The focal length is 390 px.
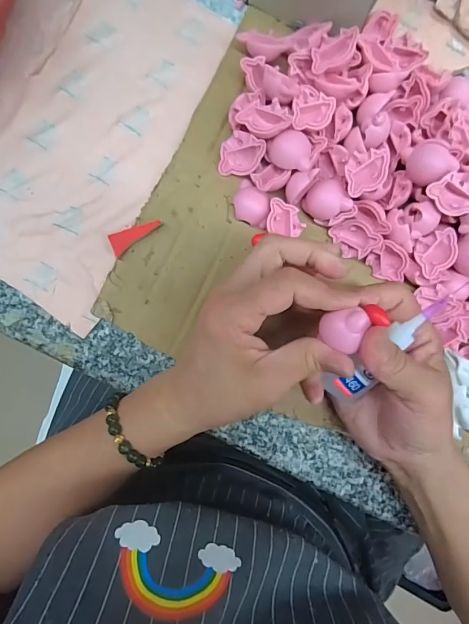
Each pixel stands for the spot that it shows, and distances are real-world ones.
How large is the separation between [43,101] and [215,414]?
0.840 ft

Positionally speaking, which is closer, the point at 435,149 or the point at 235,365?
the point at 235,365

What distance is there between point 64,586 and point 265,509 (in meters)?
0.178

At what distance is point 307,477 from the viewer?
11.70 inches

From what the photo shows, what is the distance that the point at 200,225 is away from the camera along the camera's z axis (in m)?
0.287

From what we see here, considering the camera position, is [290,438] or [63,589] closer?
[63,589]

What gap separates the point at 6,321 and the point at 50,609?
18.4 centimetres

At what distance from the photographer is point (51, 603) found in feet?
0.573

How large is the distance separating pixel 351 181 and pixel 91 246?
19.0cm

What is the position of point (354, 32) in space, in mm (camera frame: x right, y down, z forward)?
(82, -192, 265)

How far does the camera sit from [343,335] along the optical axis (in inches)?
8.31

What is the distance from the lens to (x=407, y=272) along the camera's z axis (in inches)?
11.29

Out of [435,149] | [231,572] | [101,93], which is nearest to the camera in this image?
[231,572]

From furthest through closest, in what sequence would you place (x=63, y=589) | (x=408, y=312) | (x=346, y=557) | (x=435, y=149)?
(x=346, y=557) > (x=435, y=149) > (x=408, y=312) > (x=63, y=589)

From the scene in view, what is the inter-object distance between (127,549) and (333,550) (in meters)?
0.228

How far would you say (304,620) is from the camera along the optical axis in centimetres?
21.2

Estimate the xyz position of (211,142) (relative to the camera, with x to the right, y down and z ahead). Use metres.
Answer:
(-0.018, -0.127, 0.289)

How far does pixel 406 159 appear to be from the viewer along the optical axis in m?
0.273

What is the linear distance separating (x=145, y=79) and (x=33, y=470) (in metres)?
0.291

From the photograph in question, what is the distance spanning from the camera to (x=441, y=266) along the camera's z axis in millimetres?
282

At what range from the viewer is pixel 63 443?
0.849 feet

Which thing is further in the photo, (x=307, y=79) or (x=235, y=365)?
(x=307, y=79)

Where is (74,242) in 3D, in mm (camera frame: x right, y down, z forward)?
(-117, -51, 282)
